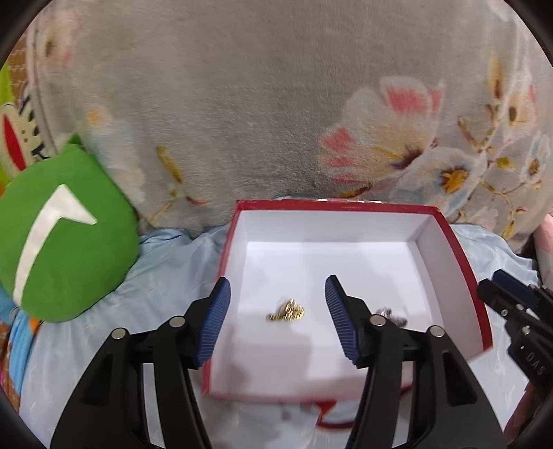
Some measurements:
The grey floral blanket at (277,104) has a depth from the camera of 22.6 cm.
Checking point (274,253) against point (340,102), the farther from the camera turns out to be point (274,253).
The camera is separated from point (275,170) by 30.8 cm.
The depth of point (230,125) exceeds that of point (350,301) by 15.6 cm.
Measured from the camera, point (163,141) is 25.1 cm away.
